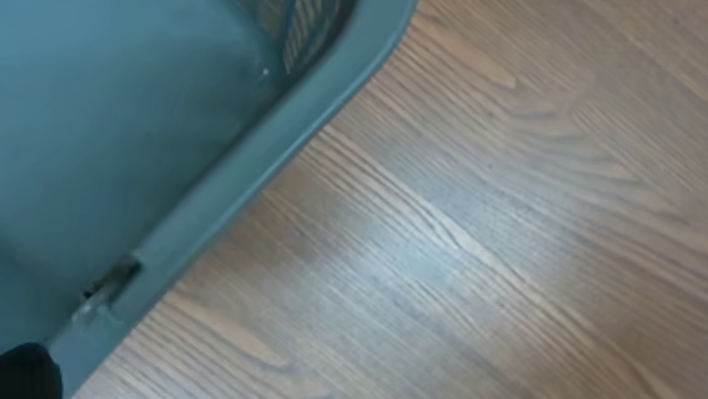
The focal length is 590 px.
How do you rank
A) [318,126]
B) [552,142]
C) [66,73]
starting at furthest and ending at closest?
[552,142], [66,73], [318,126]

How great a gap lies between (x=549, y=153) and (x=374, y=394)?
23.5cm

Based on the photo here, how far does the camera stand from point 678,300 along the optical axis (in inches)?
18.88

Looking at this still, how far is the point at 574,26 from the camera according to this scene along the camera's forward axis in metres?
0.47

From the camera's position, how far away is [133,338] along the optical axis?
0.45 meters

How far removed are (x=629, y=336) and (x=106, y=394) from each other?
409 millimetres

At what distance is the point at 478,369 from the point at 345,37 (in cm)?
35.7

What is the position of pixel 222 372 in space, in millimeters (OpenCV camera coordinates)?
(-98, 130, 452)

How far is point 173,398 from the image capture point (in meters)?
0.45

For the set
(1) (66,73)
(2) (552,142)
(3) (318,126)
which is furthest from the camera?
(2) (552,142)

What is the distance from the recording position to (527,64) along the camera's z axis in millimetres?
472

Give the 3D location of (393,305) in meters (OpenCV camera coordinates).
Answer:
(0.031, 0.082, 0.462)

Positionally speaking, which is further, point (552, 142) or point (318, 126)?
point (552, 142)

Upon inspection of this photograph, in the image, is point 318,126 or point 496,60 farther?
point 496,60

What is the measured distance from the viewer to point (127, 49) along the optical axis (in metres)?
0.44

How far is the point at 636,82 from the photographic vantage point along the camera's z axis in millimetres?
479

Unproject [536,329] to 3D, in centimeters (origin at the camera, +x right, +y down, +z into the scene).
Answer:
(14.6, 10.3, 47.0)

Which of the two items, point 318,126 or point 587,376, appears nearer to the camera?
point 318,126

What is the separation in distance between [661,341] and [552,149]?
18.2cm

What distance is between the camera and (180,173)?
0.45 m

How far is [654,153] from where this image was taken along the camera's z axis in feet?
1.57

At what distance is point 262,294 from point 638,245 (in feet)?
1.00

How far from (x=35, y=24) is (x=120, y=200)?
145mm
